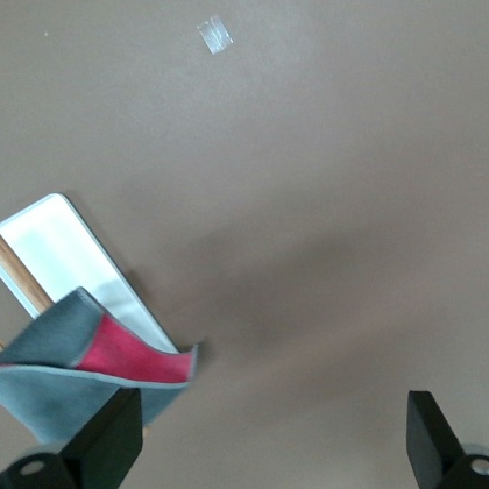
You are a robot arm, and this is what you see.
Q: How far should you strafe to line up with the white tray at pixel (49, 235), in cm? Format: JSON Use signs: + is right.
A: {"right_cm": -26}
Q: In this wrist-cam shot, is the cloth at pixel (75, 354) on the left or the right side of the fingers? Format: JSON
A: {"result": "left"}
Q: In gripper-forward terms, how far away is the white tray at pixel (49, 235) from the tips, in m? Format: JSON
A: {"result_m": 0.32}
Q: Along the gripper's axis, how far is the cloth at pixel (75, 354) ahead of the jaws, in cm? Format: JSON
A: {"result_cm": 22}
